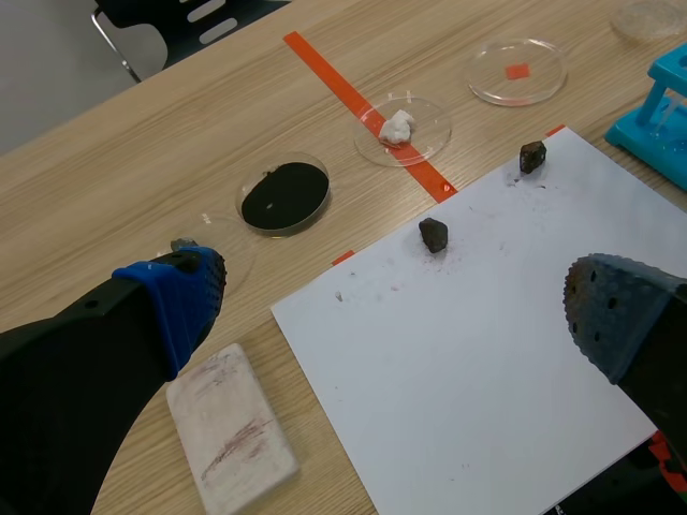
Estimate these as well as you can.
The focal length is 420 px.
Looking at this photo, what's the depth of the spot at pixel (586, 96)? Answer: around 38.3 cm
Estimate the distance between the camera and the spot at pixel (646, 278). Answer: around 8.2 cm
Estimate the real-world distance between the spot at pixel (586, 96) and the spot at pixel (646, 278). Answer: around 37.6 cm
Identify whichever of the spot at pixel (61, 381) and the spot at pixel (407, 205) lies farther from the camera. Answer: the spot at pixel (407, 205)
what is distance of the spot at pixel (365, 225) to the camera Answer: around 35.7 cm
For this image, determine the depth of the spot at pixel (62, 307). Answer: around 37.8 cm
